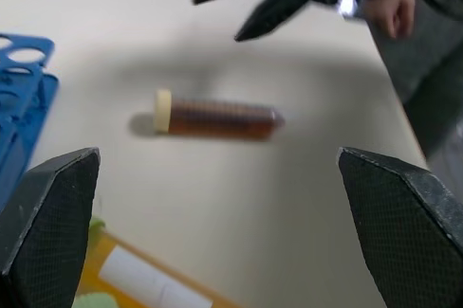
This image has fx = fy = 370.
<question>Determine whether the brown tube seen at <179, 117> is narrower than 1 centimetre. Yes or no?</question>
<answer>No</answer>
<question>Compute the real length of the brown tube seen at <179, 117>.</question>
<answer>My estimate is 10.4 centimetres.</answer>
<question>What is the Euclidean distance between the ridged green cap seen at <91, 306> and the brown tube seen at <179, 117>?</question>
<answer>Roughly 16.7 centimetres in a straight line.</answer>
